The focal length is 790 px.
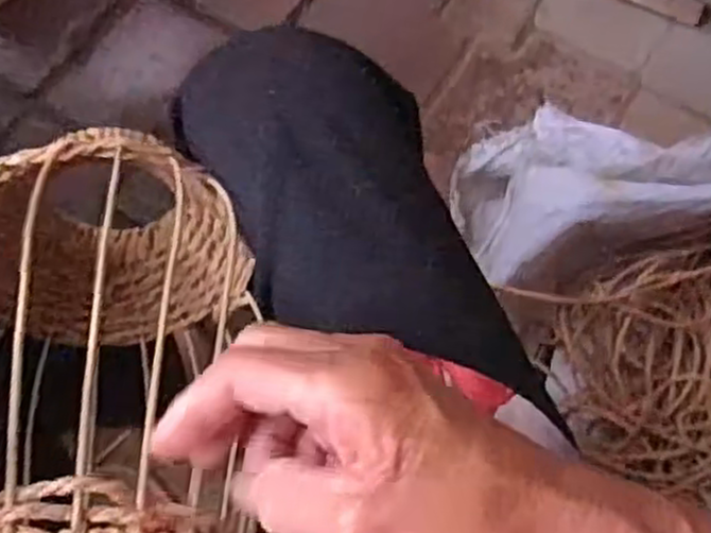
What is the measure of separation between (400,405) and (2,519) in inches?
5.22

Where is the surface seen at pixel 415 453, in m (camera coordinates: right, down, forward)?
(0.019, 0.056, 0.248)

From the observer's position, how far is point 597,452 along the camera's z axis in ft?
2.533

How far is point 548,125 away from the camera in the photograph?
80.4 centimetres

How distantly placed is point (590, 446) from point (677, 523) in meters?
0.548

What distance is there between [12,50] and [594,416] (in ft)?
2.670

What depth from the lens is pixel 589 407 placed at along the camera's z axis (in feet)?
2.574

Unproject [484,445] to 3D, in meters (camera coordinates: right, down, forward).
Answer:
(0.042, 0.056, 0.253)

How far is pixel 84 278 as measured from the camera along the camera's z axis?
0.491m

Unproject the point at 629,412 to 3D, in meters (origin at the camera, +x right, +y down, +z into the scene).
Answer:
(0.267, 0.140, 0.755)

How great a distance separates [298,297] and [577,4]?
27.38 inches

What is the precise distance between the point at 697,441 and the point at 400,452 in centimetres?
58.1

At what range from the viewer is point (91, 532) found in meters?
0.274

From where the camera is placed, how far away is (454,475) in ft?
0.807

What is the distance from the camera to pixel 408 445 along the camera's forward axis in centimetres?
24.8

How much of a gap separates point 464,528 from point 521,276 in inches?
20.78

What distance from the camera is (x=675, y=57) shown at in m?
0.980

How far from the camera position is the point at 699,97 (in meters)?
0.989
